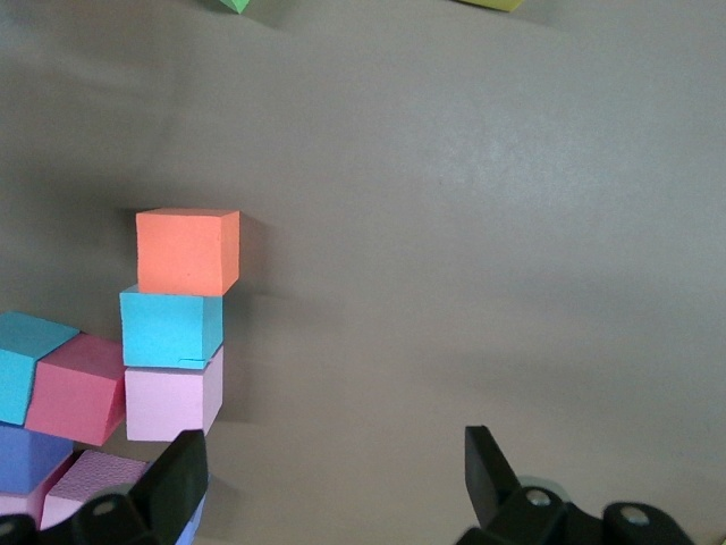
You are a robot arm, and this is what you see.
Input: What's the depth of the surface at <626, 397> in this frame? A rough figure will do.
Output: 438 millimetres
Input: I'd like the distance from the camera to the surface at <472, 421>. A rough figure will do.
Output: 432 millimetres
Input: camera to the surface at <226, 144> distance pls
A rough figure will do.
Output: 360 millimetres
